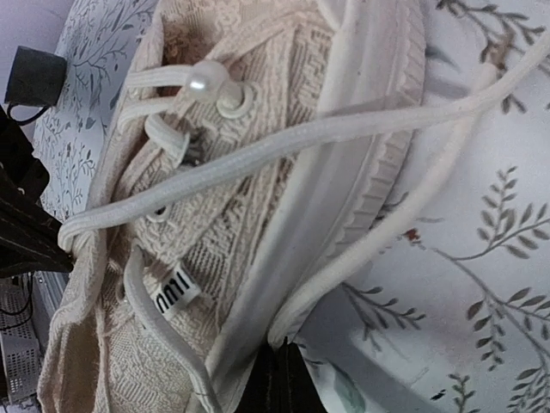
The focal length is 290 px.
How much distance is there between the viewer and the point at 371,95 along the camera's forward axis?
0.220ft

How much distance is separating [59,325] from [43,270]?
29 millimetres

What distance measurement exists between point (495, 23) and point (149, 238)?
0.129 meters

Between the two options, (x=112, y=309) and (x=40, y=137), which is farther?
(x=40, y=137)

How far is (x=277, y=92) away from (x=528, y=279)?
0.088 meters

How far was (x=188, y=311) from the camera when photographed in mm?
77

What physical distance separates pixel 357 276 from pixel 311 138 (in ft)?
0.179

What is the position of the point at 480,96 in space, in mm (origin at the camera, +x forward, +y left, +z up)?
(71, -63, 33)

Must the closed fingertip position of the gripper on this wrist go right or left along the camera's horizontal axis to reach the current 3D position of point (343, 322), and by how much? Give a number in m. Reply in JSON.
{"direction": "right", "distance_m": 0.022}

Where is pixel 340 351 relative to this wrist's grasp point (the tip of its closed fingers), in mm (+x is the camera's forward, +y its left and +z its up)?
(3, -22, -1)

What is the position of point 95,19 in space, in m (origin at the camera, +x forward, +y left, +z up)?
(0.273, 0.230, 0.236)

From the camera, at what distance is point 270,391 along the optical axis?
6.6cm

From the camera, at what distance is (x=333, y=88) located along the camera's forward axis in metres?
0.062

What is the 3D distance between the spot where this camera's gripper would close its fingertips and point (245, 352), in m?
0.016

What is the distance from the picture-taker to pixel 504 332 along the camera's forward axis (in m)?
0.065

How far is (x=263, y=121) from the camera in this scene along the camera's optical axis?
6.4 cm

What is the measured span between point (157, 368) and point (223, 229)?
55mm

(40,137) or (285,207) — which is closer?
(285,207)

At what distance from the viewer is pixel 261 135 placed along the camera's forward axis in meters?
0.065

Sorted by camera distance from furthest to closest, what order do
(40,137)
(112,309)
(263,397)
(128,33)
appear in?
1. (40,137)
2. (128,33)
3. (112,309)
4. (263,397)

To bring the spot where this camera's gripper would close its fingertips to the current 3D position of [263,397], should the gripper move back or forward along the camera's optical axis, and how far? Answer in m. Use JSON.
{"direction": "back", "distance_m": 0.031}

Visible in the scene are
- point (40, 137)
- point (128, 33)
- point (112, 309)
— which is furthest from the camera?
point (40, 137)

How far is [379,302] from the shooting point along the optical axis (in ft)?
0.294

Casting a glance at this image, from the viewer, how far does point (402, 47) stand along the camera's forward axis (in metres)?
0.068

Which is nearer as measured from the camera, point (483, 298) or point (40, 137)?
point (483, 298)

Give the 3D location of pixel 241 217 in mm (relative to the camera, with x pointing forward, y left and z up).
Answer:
(70, 8, -3)

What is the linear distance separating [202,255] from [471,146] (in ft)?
0.274
